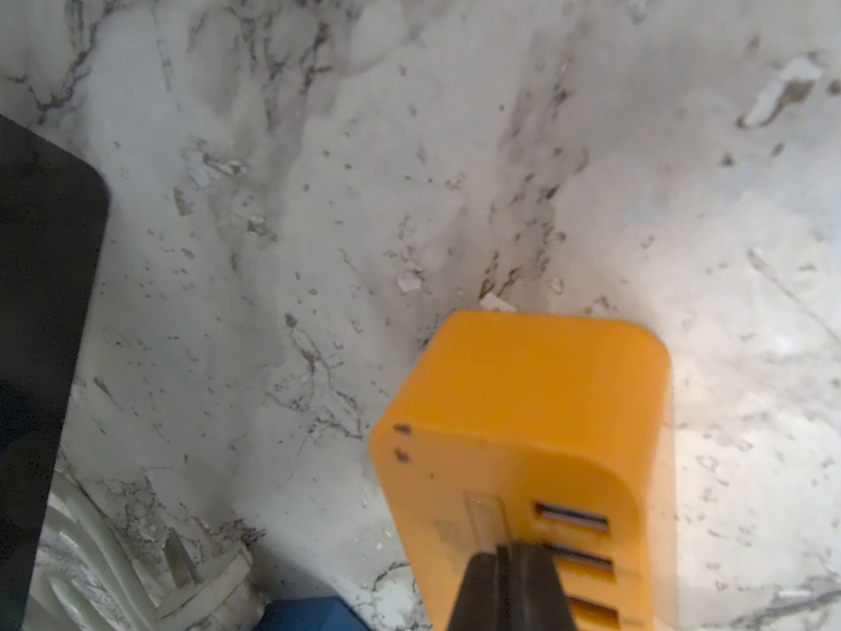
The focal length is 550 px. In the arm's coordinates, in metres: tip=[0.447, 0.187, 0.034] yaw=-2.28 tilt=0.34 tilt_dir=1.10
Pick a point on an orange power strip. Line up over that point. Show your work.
Orange power strip: at (521, 439)
Going straight down, the gripper lands at: (550, 434)
Gap right in the image ≈ 0.002 m
Gap up in the image ≈ 0.029 m
Image right, in the arm's axes = (cos(yaw), sin(yaw)) = (cos(-2.28), sin(-2.28)) = (-0.651, -0.759)
Image up, in the arm's axes = (-sin(yaw), cos(yaw)) = (0.759, -0.651)
Move = gap right × image right + gap up × image up = 0.002 × (-0.651, -0.759) + 0.029 × (0.759, -0.651) = (0.021, -0.020) m
New position = tip + move = (0.447, 0.187) + (0.021, -0.020) = (0.468, 0.167) m
Length of the move = √(0.021² + (-0.020)²) = 0.029 m
Already lined up (within 0.02 m)? 0.029 ≥ 0.02, so no
